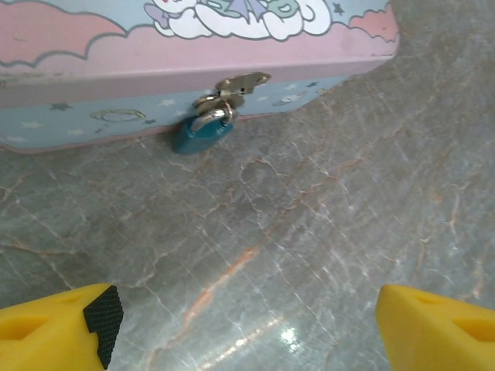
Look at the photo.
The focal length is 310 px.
Per the wrist feed, pointing the jaws at the padlock at (x=202, y=131) needs a move up.
The arm's lateral step to align the jaws with the padlock at (x=202, y=131) is 0.021 meters left.
Your fingertips get to the cartoon-printed tin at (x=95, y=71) if you move the hand 0.040 meters left, 0.065 meters up and 0.013 meters forward.
From the lens, the padlock at (x=202, y=131) is about 0.140 meters away.
